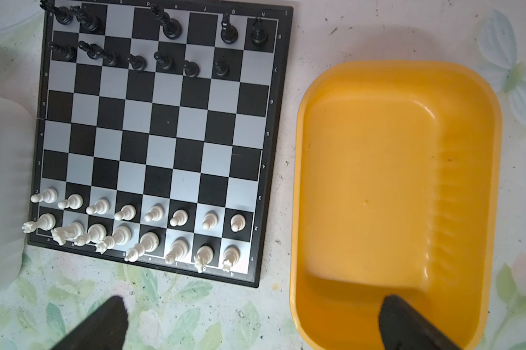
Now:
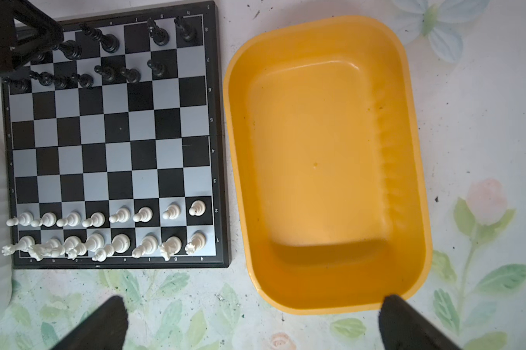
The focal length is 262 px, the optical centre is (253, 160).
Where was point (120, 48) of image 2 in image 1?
[182, 37]
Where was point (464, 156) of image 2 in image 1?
[519, 224]
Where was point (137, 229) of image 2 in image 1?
[168, 231]
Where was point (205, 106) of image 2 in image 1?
[263, 118]
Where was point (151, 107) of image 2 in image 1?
[205, 107]
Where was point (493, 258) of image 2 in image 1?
[525, 330]
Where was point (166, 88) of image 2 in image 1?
[224, 89]
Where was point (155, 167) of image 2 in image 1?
[198, 170]
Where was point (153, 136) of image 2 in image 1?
[201, 138]
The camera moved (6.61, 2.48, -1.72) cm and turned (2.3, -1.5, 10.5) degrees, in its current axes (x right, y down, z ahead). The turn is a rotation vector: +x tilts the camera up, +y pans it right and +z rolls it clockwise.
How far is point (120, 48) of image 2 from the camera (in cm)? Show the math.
Same point in image 1: (182, 37)
Lens distortion: small, but non-square pixels can throw off triangulation
Estimated depth ≈ 30.8 cm
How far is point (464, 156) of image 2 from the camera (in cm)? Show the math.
Same point in image 1: (519, 224)
Lens distortion: small
Corrected for the turn = (519, 224) rotated by (-2.3, 1.5, -10.5) degrees = (544, 185)
Disparity in x = 544 - 464 = 80 px
Pixels from centre = 544 - 253 = 291 px
Depth = (focal length × move right - pixels from centre × move ahead) / disparity = (262 × 6.61 - 291 × (-1.72)) / 80 = (1731.82 - (-500.52)) / 80 = 2232.34 / 80 = 27.9 cm
